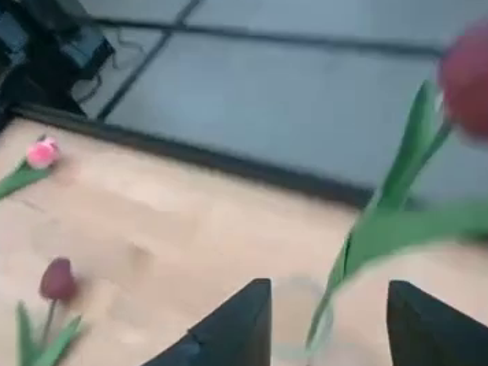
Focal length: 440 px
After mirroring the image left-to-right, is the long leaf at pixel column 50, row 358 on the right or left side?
right
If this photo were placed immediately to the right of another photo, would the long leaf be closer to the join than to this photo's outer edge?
yes
